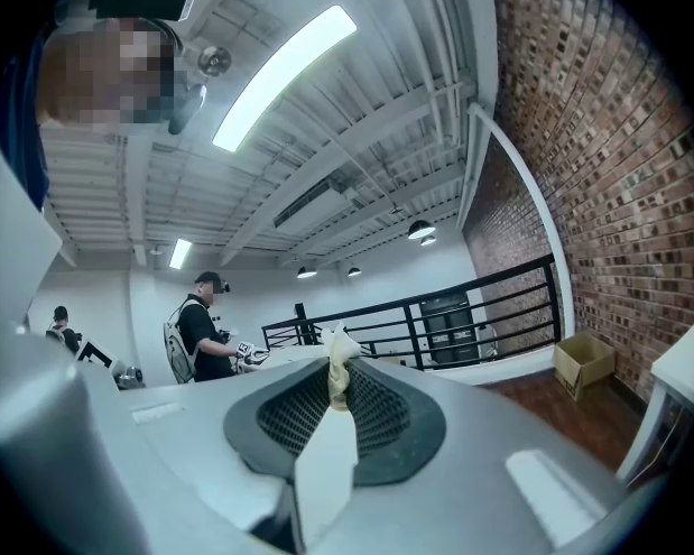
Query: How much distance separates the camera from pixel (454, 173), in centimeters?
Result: 226.5 cm
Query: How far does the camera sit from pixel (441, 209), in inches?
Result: 145.0 in
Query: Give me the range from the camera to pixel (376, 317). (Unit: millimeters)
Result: 5305 mm
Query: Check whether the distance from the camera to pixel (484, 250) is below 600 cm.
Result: yes
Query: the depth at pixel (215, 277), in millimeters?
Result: 1128 mm
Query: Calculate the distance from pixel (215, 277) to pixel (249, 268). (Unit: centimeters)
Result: 331.3 cm
